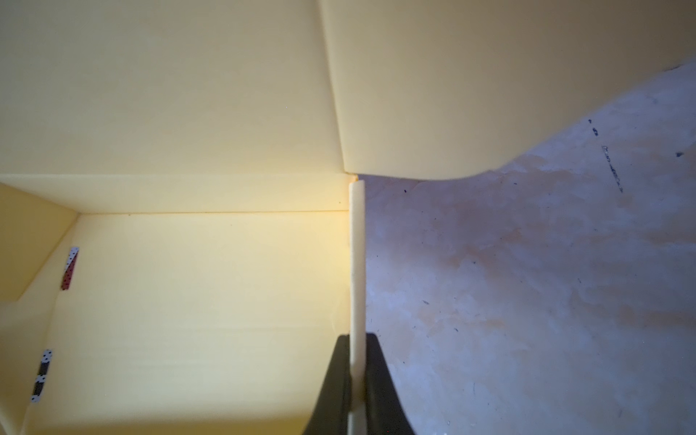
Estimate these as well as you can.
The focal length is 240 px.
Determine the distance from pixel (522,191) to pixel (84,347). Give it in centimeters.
33.7 centimeters
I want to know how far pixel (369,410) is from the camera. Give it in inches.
2.6 inches
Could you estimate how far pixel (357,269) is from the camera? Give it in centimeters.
8.2 centimeters
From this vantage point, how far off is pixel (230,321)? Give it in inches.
5.2 inches
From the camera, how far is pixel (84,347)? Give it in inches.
5.3 inches
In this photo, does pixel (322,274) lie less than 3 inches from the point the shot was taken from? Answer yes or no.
no
